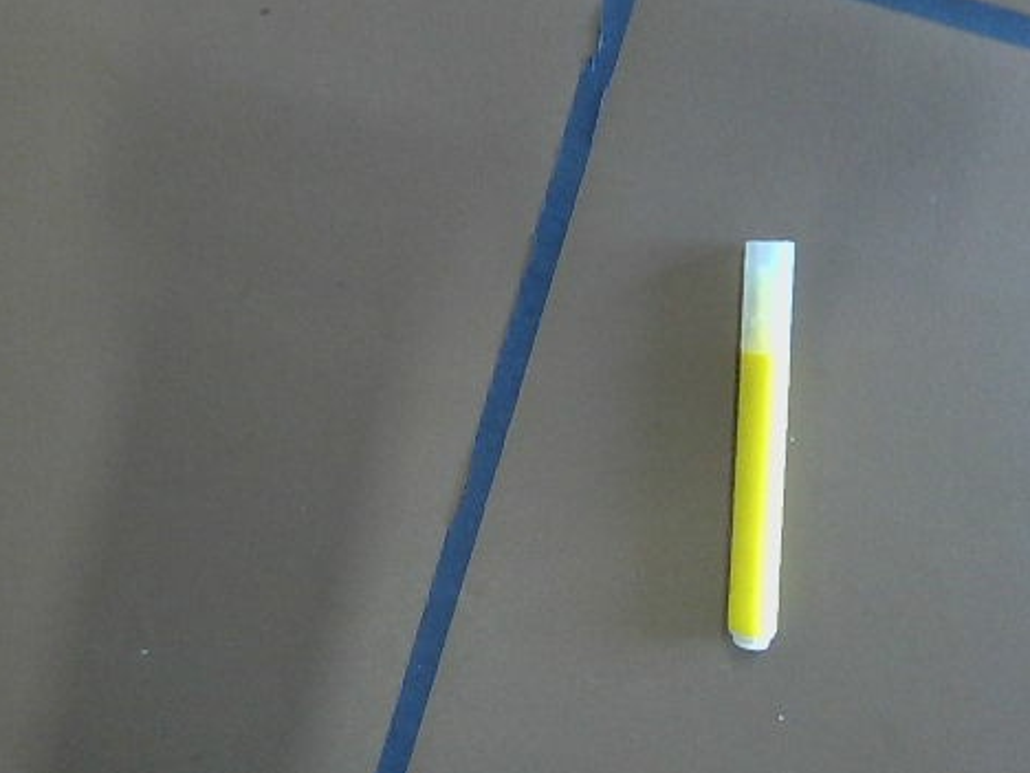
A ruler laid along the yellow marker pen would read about 13.5 cm.
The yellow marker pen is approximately 1.7 cm in width.
